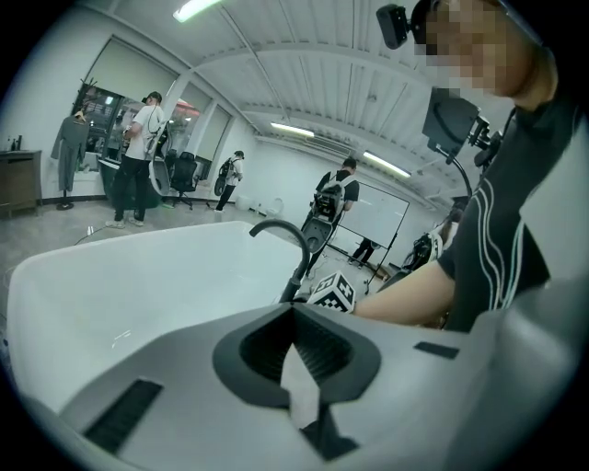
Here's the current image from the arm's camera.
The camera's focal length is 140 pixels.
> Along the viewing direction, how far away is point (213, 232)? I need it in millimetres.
The depth is 913 millimetres.
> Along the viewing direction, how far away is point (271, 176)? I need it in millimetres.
The depth is 4289 millimetres.
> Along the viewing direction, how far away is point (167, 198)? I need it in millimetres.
The depth is 2273 millimetres.
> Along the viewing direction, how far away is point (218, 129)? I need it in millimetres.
The depth is 2823 millimetres.
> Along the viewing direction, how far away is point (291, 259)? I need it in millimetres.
The depth is 1153 millimetres.
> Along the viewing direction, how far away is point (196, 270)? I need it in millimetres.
The depth is 810 millimetres.
